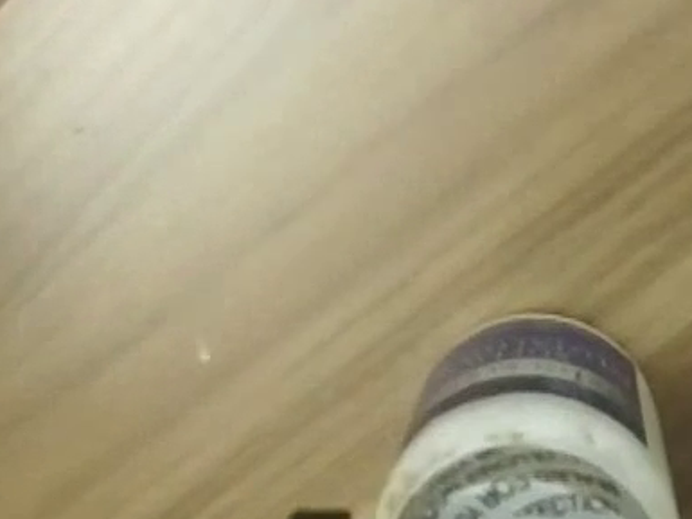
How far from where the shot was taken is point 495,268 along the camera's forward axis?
0.25 metres

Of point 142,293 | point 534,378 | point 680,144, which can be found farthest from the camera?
point 142,293

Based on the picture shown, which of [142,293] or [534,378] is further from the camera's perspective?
[142,293]

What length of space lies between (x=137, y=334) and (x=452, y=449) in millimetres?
95

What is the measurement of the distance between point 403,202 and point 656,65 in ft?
0.17

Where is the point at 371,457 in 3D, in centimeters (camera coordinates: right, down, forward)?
(0.5, 3.9, 25.8)

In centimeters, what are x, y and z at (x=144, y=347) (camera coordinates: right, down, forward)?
(-3.9, 1.8, 26.2)

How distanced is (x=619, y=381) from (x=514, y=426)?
38mm

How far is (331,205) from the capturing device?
0.821 ft

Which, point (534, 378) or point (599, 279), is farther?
point (599, 279)

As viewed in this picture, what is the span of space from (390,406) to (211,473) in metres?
0.04

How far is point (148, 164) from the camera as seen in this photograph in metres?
0.26

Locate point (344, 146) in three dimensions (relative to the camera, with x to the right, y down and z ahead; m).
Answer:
(0.000, -0.021, 0.248)

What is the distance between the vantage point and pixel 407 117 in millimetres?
245

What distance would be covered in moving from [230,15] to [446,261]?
5.9 cm

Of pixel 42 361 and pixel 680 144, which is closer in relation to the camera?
pixel 680 144

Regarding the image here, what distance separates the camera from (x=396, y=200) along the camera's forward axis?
0.813ft

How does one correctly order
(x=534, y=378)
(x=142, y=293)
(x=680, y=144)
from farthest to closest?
(x=142, y=293)
(x=680, y=144)
(x=534, y=378)

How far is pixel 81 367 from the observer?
265 millimetres

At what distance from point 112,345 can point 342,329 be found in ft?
0.15

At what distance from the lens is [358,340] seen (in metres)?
0.25

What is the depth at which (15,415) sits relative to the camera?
0.27 m

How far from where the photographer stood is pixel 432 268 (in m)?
0.25
